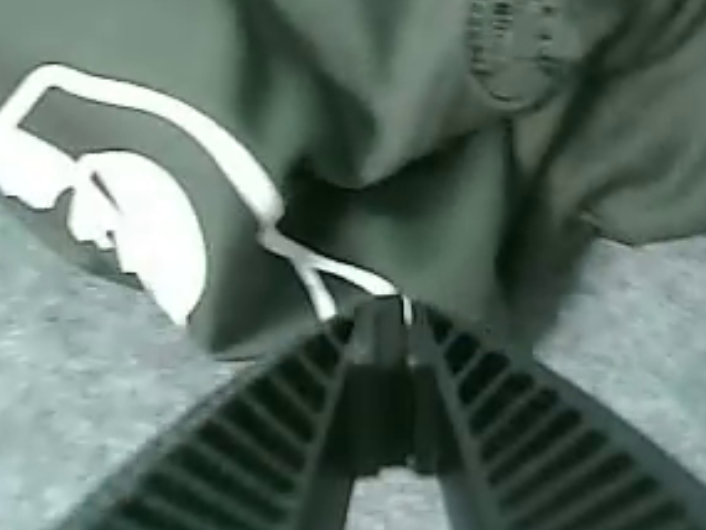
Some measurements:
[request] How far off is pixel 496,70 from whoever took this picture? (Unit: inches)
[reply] 9.0 inches
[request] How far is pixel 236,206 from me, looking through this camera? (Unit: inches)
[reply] 8.7 inches
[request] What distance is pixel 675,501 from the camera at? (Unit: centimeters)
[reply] 9.3 centimeters
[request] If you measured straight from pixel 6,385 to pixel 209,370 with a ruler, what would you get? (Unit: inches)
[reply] 2.4 inches
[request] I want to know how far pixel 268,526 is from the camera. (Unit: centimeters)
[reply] 9.8 centimeters
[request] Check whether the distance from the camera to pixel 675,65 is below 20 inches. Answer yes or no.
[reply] yes
